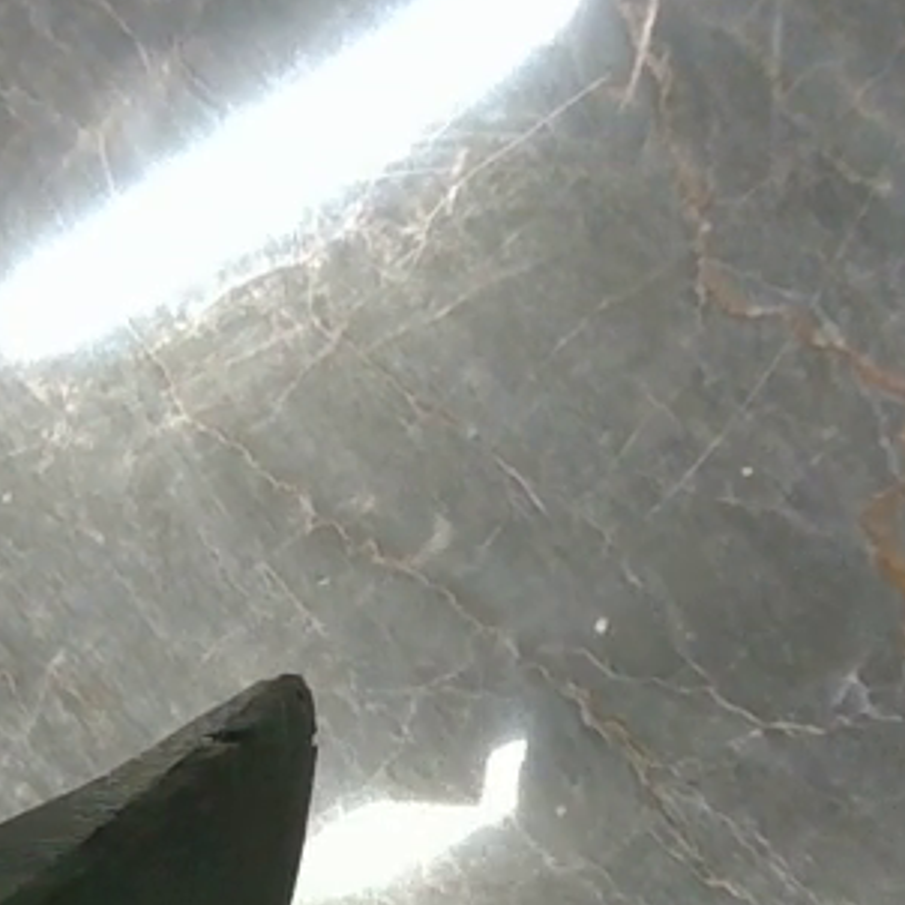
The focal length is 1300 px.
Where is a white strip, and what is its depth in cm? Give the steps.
Position in the image: (385, 94)
Edge pixels: (250, 108), (318, 206)
Size in the image = √((318 − 250)² + (206 − 108)²) = 119 px
Physical size ≈ 1.7 cm
Distance from the camera = focal length × physical size / size in the image = 1300 × 1.7 / 119 = 18.6 cm
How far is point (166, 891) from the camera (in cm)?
10.2
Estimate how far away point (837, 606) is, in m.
0.193
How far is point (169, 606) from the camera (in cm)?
19.7
